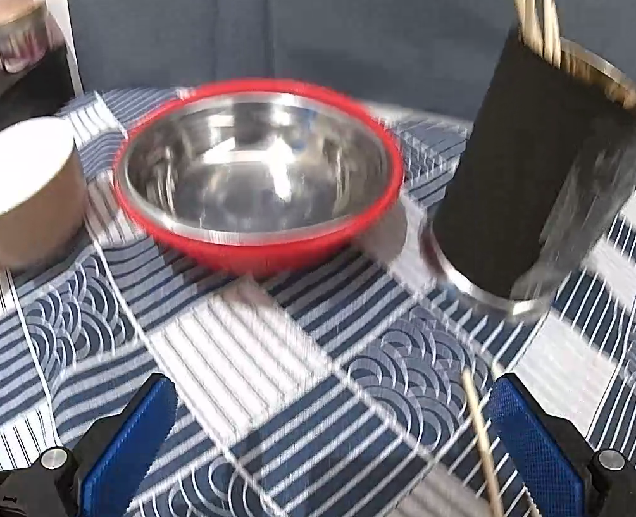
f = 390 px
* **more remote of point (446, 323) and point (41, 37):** point (41, 37)
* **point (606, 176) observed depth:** 6 inches
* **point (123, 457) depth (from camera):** 3 inches
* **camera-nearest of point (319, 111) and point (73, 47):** point (319, 111)
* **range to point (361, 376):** 8 inches
